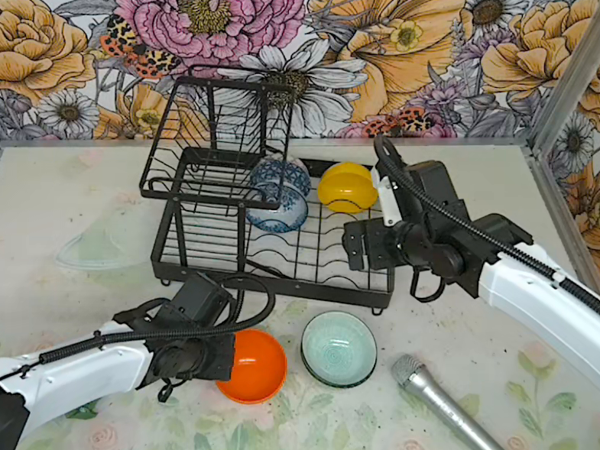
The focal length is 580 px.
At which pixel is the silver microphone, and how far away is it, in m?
(410, 369), 0.874 m
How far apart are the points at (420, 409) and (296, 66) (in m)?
0.65
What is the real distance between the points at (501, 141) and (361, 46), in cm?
42.5
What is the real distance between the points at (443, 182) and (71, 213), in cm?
73.0
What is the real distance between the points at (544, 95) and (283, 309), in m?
0.71
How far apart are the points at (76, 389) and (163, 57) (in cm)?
73.0
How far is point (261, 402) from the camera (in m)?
0.86
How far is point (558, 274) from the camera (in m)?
0.54
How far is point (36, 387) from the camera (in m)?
0.49
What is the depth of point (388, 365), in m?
0.92
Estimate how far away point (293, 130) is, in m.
1.27
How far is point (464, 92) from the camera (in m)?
1.19
